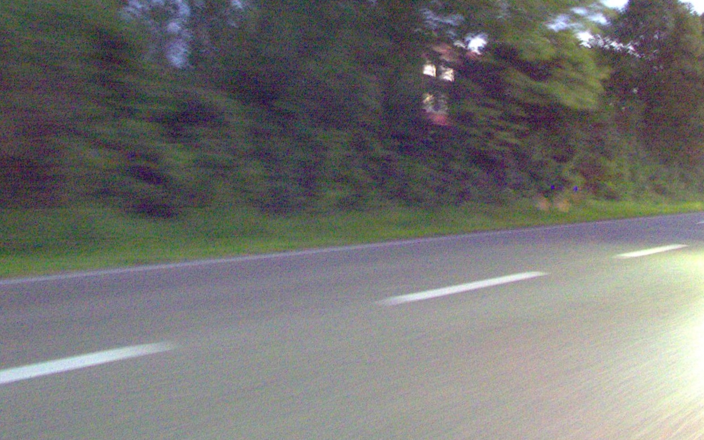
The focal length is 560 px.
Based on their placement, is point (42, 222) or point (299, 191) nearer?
point (42, 222)

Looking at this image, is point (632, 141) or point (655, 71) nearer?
point (632, 141)

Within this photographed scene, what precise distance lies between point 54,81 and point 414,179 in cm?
1136

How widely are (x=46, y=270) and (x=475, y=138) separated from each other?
624 inches

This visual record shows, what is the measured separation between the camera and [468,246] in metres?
11.2

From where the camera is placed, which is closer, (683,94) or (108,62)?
(108,62)

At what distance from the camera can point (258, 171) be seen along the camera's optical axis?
14.9 meters

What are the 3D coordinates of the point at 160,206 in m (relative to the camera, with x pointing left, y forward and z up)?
(4.35, 12.77, 0.30)

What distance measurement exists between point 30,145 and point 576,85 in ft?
61.0

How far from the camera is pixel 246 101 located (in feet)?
50.9

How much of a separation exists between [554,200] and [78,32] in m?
19.4

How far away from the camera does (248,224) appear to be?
41.8ft

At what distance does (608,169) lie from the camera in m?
26.9

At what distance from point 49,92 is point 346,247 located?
21.5 ft

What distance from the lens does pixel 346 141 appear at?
1807 cm

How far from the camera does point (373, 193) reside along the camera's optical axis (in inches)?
689

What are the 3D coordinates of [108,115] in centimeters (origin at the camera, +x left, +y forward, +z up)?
(557, 1273, 230)

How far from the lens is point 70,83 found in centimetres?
1046

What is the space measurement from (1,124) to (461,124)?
14.7 m

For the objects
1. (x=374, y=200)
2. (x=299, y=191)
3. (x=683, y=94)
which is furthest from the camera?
(x=683, y=94)

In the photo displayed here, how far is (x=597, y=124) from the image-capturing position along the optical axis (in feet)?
95.7

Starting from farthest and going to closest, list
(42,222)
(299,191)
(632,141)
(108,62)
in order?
(632,141) > (299,191) > (108,62) > (42,222)

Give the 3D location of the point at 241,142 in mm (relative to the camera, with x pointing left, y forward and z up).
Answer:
(2881, 14597, 1937)
